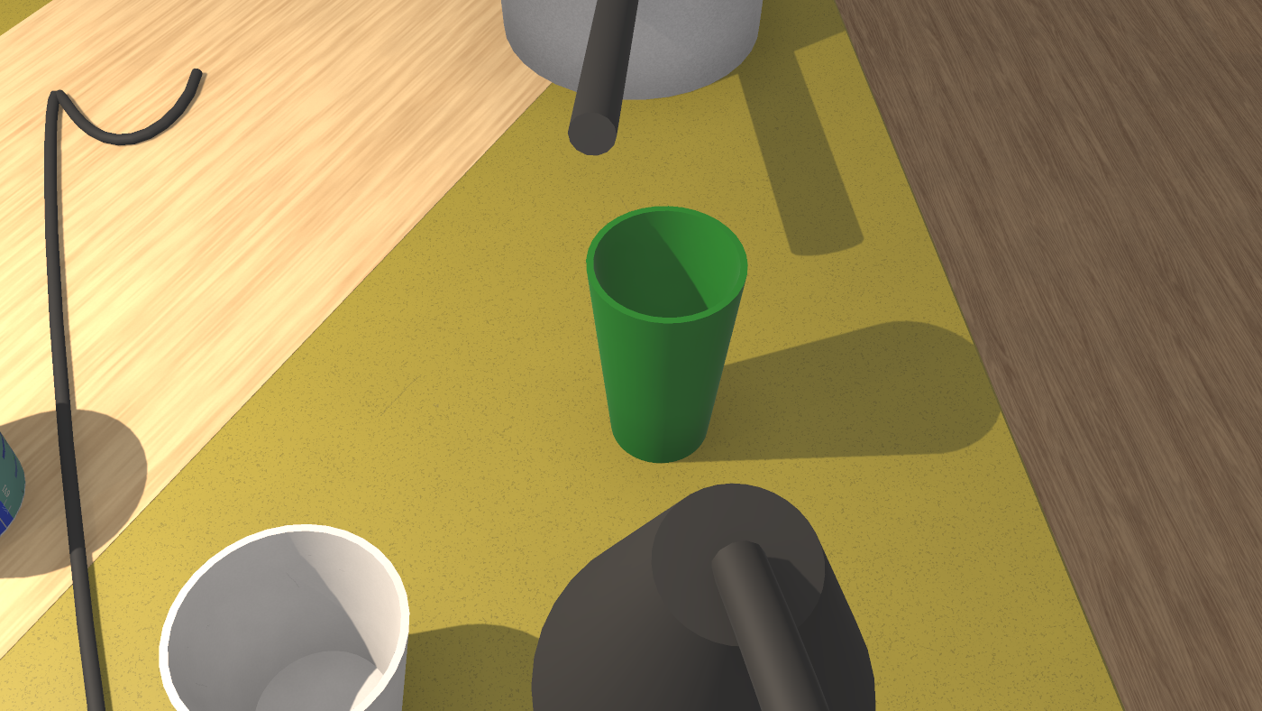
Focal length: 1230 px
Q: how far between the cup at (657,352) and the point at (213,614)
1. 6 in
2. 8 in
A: 2
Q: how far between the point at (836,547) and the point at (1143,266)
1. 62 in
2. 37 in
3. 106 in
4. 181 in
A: 1
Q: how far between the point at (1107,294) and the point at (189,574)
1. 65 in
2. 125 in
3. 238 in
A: 1
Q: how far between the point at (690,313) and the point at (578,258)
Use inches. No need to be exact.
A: 5 in.
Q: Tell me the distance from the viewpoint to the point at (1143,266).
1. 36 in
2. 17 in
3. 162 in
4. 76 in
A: 4
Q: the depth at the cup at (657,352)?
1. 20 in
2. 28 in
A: 1
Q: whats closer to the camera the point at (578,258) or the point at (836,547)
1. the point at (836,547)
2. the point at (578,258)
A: 1
